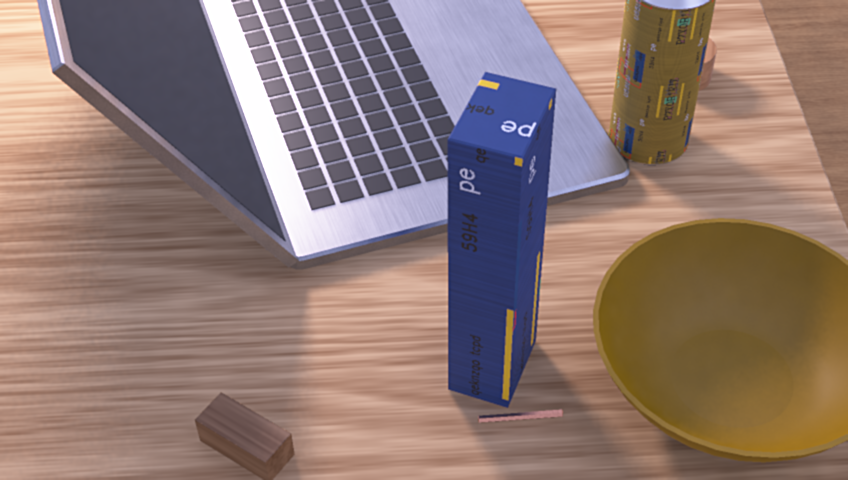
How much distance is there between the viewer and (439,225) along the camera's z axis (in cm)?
78.1

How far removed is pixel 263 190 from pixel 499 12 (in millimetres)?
251

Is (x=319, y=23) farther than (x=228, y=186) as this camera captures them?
Yes

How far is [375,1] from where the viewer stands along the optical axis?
932 mm

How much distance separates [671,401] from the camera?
694mm

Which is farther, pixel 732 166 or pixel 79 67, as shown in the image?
pixel 732 166

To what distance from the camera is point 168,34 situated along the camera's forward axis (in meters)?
0.80

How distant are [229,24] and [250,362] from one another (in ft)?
0.99

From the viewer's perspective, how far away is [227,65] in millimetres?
886

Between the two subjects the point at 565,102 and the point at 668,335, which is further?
the point at 565,102

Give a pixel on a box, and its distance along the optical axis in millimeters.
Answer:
(496, 233), 599 millimeters

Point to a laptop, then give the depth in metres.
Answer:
(317, 106), 0.855 metres

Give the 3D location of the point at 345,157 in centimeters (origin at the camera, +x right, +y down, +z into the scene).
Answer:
(-5.1, -5.4, 81.9)

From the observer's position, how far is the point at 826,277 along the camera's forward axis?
0.71m

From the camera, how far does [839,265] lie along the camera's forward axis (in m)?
0.71

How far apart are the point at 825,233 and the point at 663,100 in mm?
131

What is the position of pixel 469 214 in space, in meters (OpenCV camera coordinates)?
(0.022, -0.012, 0.596)

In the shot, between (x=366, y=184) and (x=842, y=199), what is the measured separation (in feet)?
4.28

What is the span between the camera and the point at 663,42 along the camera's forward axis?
0.75 m
